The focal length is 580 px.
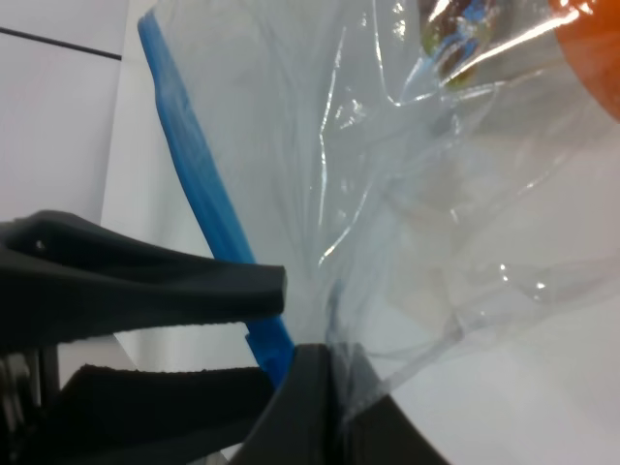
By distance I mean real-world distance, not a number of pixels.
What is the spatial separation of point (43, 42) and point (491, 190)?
2.073 ft

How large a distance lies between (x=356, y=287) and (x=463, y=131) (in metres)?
0.101

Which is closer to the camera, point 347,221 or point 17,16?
point 347,221

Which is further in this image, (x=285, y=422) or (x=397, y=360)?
(x=397, y=360)

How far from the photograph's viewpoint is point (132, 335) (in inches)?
25.04

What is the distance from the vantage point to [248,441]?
3.24 inches

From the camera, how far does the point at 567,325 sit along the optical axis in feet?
0.732

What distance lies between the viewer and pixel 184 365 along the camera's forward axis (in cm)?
51.4

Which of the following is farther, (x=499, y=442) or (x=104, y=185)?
(x=104, y=185)

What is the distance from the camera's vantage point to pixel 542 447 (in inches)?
8.90

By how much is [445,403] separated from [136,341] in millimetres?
435

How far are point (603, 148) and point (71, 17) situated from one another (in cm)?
67.6

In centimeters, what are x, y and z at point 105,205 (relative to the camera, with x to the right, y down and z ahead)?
(-26.5, -4.0, 76.8)

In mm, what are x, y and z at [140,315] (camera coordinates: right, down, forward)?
(-35, 17, 123)

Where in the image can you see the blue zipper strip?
(208,223)

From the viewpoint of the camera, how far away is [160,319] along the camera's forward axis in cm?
12.5

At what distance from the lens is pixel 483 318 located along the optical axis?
25.8cm

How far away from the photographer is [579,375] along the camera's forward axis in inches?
8.51
